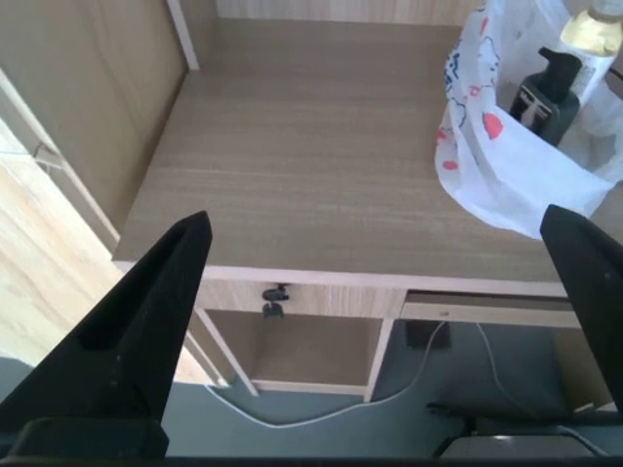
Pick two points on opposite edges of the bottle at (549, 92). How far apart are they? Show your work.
Real size: about 6.5 cm
Edge pixels: (525, 79), (580, 109)
Apparent size = sqrt((580 - 525)^2 + (109 - 79)^2) = 63 px
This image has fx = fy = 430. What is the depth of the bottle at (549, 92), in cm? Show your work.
Distance = focal length * real size / apparent size = 430 * 6.5 / 63 = 44.4 cm
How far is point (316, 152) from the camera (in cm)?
53.1
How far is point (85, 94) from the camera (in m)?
0.417
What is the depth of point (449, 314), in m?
0.553
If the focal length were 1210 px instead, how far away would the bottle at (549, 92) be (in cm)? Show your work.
Distance = focal length * real size / apparent size = 1210 * 6.5 / 63 = 124.8 cm
